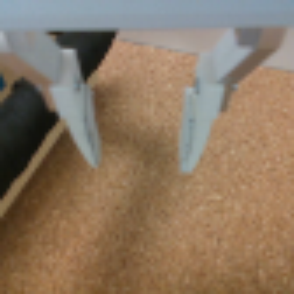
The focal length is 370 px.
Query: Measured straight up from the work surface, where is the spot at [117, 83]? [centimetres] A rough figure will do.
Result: 0
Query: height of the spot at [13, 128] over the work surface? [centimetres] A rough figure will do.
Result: 16
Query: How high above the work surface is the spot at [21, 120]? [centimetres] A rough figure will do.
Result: 16
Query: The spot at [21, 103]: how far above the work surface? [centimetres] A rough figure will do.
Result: 16
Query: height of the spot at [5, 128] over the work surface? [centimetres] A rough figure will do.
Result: 16
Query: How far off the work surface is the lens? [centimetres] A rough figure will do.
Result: 30
